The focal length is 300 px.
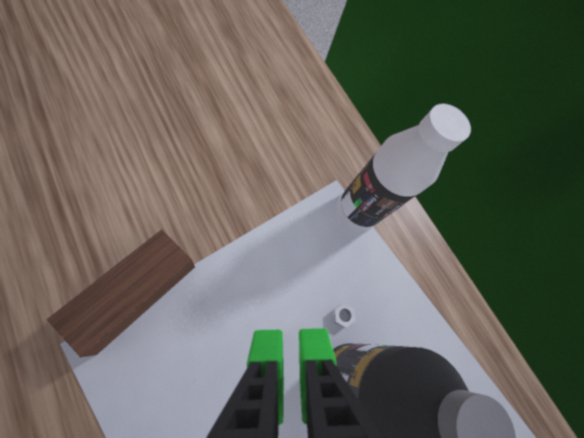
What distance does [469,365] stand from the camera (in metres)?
0.30

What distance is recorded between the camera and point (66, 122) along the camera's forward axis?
312 millimetres

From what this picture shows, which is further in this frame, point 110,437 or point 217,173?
point 217,173

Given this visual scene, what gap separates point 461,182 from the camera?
0.68 m

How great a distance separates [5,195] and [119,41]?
0.22 metres

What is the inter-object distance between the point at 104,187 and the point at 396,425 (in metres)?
0.31

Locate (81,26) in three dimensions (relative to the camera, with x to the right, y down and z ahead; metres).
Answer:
(-0.250, -0.229, 0.358)

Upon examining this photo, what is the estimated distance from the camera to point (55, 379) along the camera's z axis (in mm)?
235

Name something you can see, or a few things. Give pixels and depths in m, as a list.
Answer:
- block (121, 295): 0.235 m
- bottle (418, 394): 0.159 m
- nut (349, 312): 0.294 m

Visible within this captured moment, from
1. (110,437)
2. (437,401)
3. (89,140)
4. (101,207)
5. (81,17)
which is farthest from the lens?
(81,17)

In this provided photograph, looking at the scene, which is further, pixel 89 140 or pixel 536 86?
pixel 536 86

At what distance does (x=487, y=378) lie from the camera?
0.30 m

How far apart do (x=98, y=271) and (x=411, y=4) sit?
0.74 m

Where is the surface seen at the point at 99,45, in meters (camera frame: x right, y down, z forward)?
(-0.227, -0.204, 0.354)

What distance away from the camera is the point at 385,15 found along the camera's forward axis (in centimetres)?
68.8

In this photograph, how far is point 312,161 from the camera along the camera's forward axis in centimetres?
35.7

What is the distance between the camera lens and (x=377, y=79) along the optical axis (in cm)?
78.3

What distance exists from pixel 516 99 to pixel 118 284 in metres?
0.66
